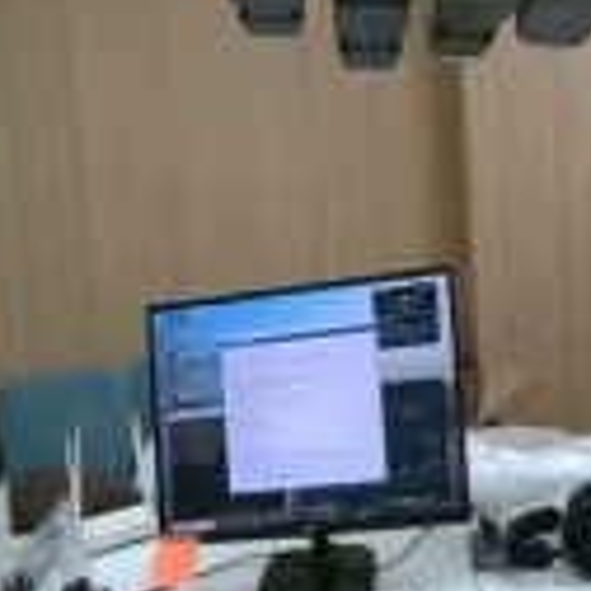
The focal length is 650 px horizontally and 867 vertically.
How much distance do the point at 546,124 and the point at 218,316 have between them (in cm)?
174.6

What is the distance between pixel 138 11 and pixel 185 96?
1.022ft

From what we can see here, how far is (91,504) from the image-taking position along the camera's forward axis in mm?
2161

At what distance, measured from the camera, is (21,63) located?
2681 mm

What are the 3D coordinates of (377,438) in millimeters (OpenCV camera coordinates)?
(136, 177, 1047)

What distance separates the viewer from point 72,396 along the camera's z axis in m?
2.519

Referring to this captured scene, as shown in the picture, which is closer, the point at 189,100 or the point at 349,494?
the point at 349,494

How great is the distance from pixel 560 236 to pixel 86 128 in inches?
75.40

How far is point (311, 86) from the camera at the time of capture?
263.7 centimetres

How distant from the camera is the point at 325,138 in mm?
2650

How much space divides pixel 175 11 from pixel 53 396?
1245 millimetres

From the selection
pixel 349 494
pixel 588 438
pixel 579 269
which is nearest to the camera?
pixel 349 494

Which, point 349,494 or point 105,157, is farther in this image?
point 105,157

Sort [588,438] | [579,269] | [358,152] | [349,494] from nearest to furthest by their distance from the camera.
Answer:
[349,494]
[588,438]
[579,269]
[358,152]

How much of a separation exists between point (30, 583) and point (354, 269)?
165.2cm

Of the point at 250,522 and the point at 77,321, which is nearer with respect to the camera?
the point at 250,522

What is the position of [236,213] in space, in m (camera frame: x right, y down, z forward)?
(-0.238, -0.255, 2.688)

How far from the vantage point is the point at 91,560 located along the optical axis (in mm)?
1293

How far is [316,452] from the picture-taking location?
1.065 m

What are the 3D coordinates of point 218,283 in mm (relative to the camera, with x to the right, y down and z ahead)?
(-319, -36, 2711)

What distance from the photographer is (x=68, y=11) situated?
8.714 ft

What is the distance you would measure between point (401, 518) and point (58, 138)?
2.155 m

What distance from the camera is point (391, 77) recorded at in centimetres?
262.0
